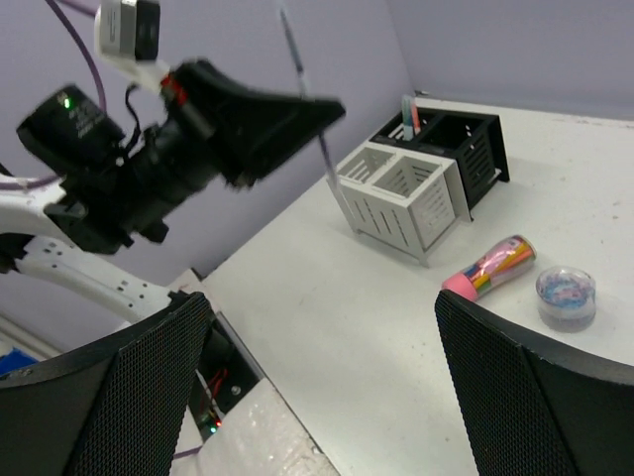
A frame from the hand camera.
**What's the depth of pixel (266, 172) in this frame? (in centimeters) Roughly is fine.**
About 31 cm.

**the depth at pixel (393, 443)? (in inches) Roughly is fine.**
I'd say 18 in.

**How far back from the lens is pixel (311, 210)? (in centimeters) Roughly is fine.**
85 cm or so.

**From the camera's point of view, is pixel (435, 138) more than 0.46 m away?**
Yes.

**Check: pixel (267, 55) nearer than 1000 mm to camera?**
Yes.

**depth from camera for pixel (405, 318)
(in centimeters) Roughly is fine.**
Approximately 56 cm.

